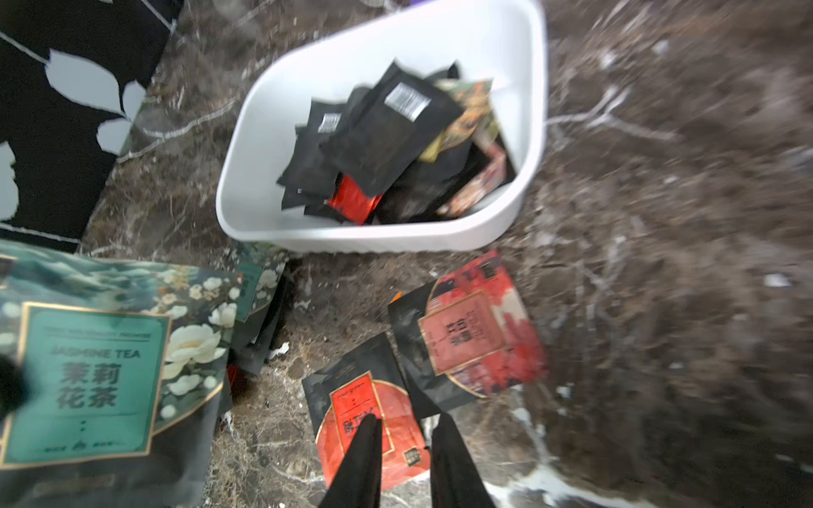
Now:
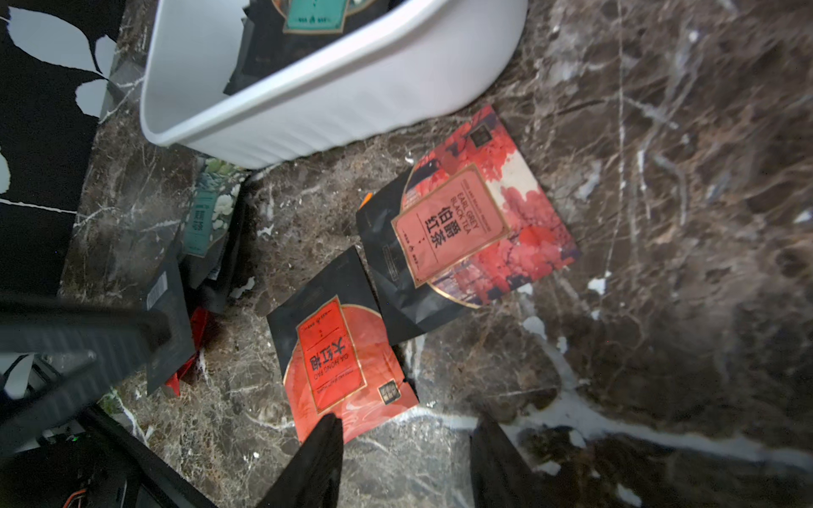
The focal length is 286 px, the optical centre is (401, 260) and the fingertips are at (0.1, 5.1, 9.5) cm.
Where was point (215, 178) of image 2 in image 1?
[257, 250]
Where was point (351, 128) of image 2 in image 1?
[393, 248]
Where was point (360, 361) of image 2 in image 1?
[389, 429]
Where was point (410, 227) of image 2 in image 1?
[433, 327]
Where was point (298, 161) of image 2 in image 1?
[337, 251]
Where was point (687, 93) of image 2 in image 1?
[618, 274]
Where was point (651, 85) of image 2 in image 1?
[596, 263]
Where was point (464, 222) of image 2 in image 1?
[475, 332]
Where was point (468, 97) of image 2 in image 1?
[481, 245]
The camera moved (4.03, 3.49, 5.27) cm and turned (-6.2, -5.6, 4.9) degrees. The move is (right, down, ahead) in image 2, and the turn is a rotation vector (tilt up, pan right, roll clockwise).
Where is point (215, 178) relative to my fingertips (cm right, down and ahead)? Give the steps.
Same point in image 1: (257, 250)
Lens distortion: small
Corrected for the turn = (257, 250) rotated by (6.2, 5.6, -4.9) degrees = (288, 231)
Disparity in x = 288 − 215 = 73 px
Pixels from centre = 288 − 401 = -113 px
Depth = (focal length × move right − pixels from centre × move ahead) ÷ disparity = (286 × 4.03 − (-113) × 5.27) ÷ 73 = (1152.58 − (-595.51)) ÷ 73 = 1748.09 ÷ 73 = 23.9 cm
Right of the camera ≈ -15.5 cm
Down from the camera ≈ -6.5 cm
Offset = (right, down, depth) − fingertips = (-15.5, -6.5, 23.9) − (0.1, 5.1, 9.5) = (-15.6, -11.6, 14.4) cm
Between the fingers? no
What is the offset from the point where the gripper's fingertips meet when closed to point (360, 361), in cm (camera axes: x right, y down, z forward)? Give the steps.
Same point in image 1: (389, 429)
Lens distortion: small
Corrected for the turn = (389, 429) rotated by (6.2, 5.6, -4.9) degrees = (429, 389)
Disparity in x = 429 − 360 = 69 px
Pixels from centre = 429 − 401 = 28 px
Depth = (focal length × move right − pixels from centre × move ahead) ÷ disparity = (286 × 4.03 − 28 × 5.27) ÷ 69 = (1152.58 − 147.56) ÷ 69 = 1005.02 ÷ 69 = 14.6 cm
Right of the camera ≈ -2.1 cm
Down from the camera ≈ 4.8 cm
Offset = (right, down, depth) − fingertips = (-2.1, 4.8, 14.6) − (0.1, 5.1, 9.5) = (-2.2, -0.3, 5.1) cm
Between the fingers? no
